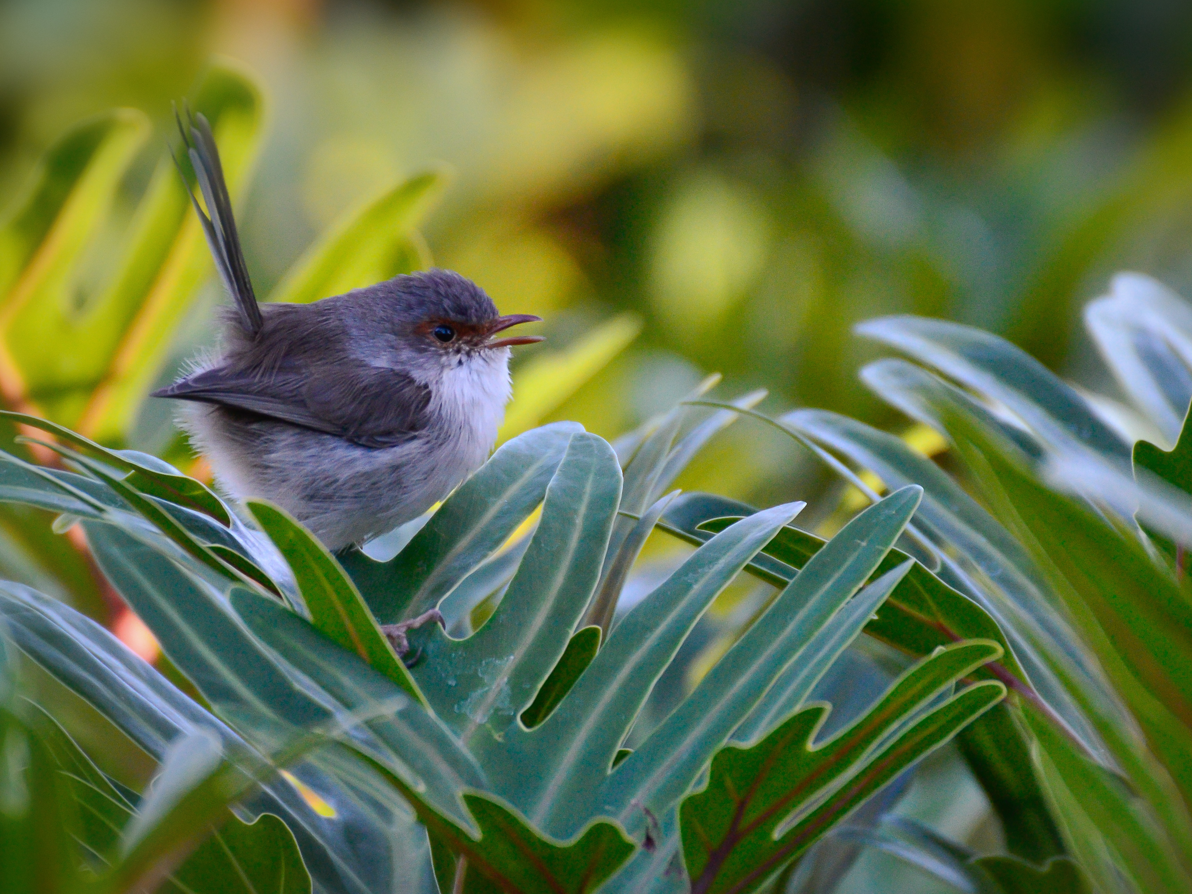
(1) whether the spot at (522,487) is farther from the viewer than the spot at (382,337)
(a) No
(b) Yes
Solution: a
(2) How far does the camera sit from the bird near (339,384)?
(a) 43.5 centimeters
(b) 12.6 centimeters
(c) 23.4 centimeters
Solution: a
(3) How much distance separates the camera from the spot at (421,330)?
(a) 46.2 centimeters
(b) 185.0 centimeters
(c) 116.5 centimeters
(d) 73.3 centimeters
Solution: a
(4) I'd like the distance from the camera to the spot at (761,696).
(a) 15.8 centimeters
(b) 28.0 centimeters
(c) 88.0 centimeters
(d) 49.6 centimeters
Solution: b
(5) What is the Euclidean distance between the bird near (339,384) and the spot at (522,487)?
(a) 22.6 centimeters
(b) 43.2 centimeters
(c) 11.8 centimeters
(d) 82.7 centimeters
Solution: c
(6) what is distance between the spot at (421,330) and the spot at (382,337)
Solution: 1.4 centimeters
